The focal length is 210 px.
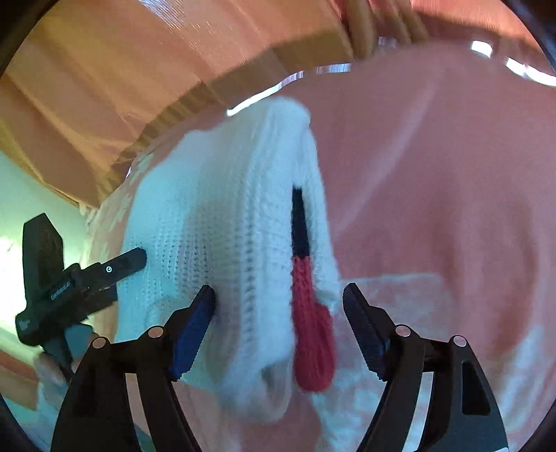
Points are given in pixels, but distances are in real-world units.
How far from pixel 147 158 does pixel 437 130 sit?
62.9 cm

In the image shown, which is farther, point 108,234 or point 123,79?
point 108,234

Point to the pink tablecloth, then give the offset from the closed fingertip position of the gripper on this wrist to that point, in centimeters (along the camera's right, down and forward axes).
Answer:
(451, 191), offset (13.9, -6.8, -0.3)

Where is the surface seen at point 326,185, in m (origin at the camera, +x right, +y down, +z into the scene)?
(0.043, -0.040, 0.184)

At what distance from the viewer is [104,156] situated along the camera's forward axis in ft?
1.421

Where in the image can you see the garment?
(215, 226)

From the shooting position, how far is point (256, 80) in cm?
29.4

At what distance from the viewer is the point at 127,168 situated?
51.3 cm

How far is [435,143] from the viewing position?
0.145 m

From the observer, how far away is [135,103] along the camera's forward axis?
0.341 meters

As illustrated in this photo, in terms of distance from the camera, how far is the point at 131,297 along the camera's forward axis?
0.144 metres

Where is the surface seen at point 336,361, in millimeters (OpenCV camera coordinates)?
(39, 86, 117)

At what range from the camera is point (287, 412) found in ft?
0.369

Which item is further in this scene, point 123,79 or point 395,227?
point 123,79

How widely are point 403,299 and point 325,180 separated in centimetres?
12.1

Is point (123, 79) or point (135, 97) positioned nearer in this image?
point (123, 79)

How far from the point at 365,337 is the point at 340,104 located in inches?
9.66

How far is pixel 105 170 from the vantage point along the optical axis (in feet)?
1.569

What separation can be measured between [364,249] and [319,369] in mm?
90
